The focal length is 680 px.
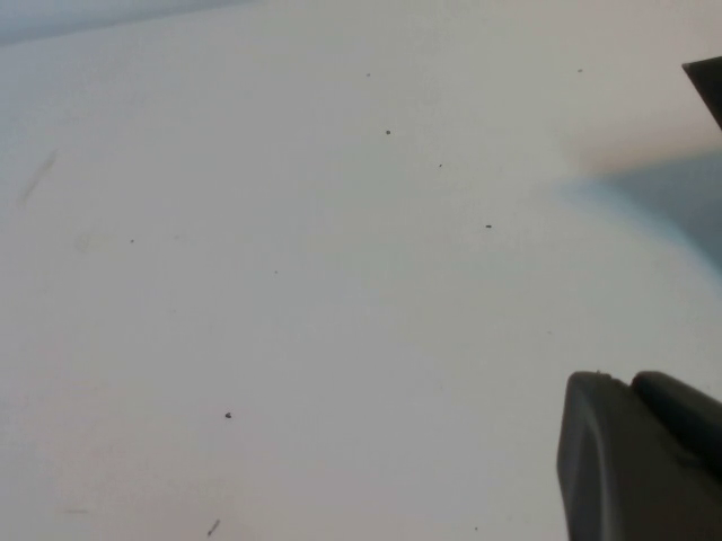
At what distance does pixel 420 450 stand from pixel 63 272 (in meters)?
0.237

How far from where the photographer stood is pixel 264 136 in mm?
455

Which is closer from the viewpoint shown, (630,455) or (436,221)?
(630,455)

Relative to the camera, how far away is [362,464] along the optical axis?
0.284 metres

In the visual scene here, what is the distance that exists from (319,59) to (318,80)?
31 mm

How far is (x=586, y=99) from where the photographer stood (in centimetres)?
42.8

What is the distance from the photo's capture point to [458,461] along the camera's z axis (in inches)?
10.94

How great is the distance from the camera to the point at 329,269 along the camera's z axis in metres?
0.365

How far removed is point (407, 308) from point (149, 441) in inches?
5.36

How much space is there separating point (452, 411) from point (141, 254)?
0.679 ft

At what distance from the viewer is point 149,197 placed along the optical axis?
0.428m

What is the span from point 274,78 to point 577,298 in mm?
293

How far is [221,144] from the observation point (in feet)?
1.497

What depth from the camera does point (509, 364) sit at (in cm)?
30.6

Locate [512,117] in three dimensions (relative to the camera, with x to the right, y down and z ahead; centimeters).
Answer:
(9.8, -10.2, 42.8)

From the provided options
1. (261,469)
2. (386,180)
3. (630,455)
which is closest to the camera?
(630,455)

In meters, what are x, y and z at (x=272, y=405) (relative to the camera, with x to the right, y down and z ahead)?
(-0.039, 0.058, 0.313)

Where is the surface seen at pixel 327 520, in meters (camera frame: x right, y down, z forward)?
(-0.011, 0.095, 0.270)

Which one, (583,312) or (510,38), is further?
(510,38)

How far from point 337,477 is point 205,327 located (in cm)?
11.4

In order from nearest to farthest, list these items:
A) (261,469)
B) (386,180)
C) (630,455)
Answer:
1. (630,455)
2. (261,469)
3. (386,180)

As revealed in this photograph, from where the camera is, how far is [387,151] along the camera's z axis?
16.71 inches

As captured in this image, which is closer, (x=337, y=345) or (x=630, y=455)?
(x=630, y=455)
